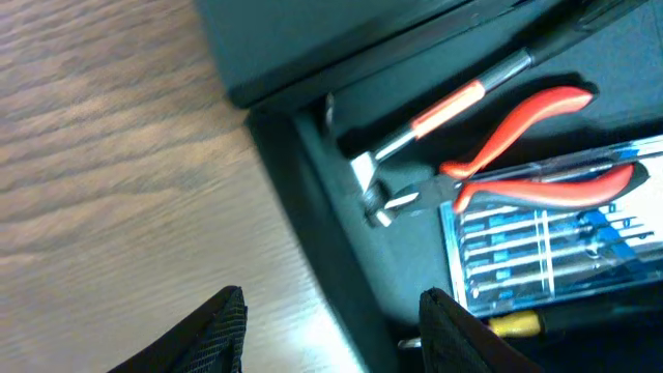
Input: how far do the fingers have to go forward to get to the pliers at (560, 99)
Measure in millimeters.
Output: 82
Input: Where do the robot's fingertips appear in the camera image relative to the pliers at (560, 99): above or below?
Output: below
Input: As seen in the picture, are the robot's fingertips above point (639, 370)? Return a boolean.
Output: true
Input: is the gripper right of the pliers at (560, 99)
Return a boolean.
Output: false
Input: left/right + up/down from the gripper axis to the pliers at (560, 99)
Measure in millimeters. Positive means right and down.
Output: 103, -41
